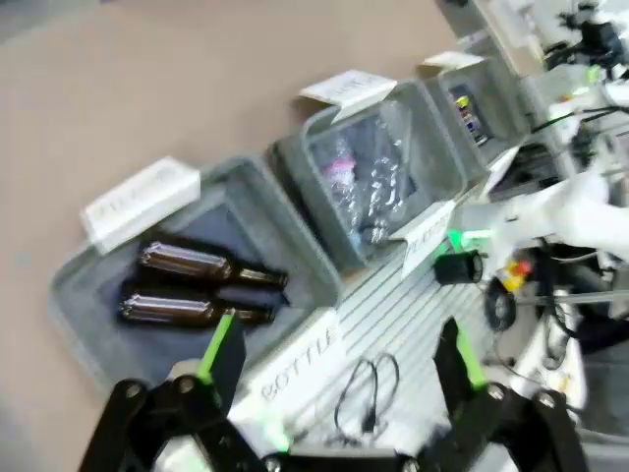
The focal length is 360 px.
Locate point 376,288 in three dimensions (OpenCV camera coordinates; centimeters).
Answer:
(13.7, 10.5, 77.4)

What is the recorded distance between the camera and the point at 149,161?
43.4 cm

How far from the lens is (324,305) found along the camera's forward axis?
45.4cm

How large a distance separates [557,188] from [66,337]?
989 millimetres

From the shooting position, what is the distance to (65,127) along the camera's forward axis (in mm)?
377

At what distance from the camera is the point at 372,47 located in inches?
26.09

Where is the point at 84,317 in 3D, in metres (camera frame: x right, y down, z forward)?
(-0.271, 0.089, 0.353)

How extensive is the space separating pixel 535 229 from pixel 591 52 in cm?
45.3

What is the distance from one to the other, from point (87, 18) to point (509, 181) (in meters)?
2.294

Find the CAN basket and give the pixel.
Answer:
(501, 103)

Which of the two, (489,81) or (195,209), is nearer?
(195,209)

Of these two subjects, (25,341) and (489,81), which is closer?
(25,341)

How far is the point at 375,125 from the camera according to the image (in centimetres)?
62.4

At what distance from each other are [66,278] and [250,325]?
24.0 centimetres

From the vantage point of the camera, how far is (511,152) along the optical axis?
0.685 m

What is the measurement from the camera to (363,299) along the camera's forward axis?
29.63 inches

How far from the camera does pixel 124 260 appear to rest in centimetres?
39.2

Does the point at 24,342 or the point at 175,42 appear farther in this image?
the point at 175,42
